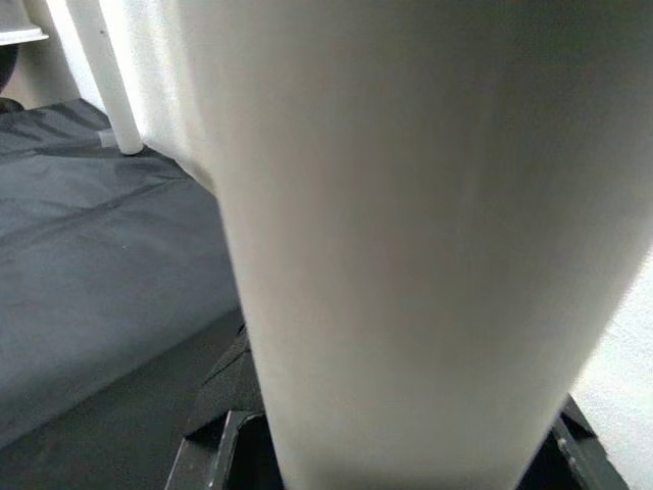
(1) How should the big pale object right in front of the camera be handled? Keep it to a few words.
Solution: Gently, backing away before gripping
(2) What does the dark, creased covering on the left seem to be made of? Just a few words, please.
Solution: Dark grey fabric
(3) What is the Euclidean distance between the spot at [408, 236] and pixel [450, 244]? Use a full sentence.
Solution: Taking depth into account, the spot at [408, 236] and pixel [450, 244] are 4 mm apart.
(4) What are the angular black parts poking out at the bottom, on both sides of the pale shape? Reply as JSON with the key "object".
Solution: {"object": "gripper fingers"}
